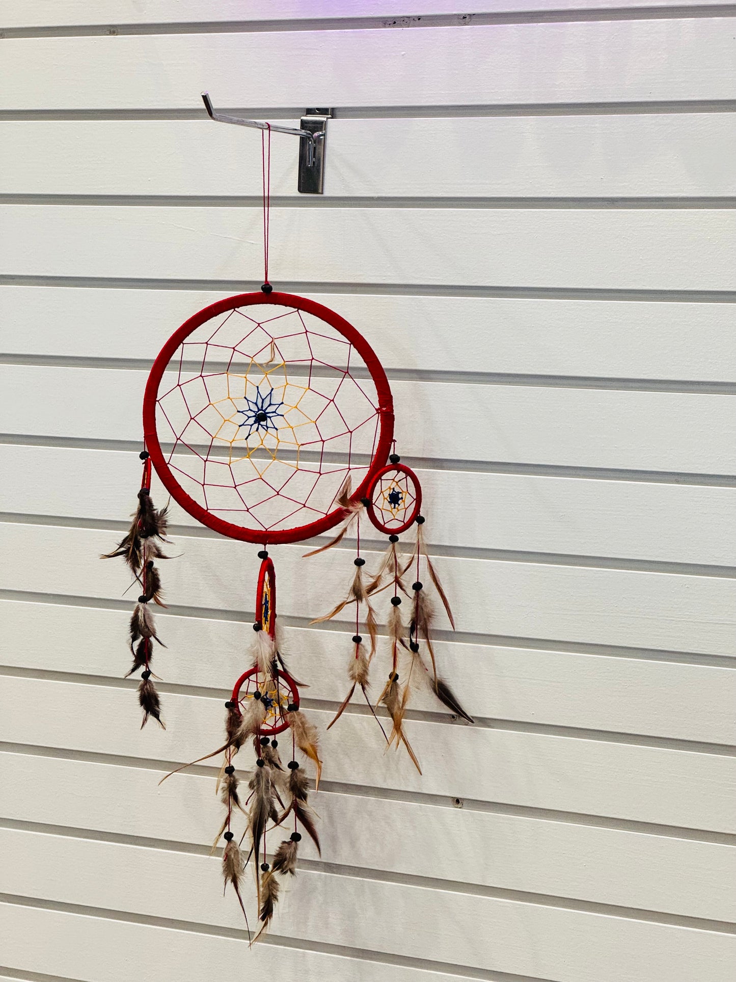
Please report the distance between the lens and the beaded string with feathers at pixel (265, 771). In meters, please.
around 1.046 m
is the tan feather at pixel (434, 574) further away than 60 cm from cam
yes
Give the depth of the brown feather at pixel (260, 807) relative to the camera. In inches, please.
around 40.8 in
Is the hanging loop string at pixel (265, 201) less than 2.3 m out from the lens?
yes
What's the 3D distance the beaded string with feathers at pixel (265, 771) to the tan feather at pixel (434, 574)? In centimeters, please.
around 22.8 cm
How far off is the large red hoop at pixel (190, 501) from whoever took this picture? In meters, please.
around 1.050 m
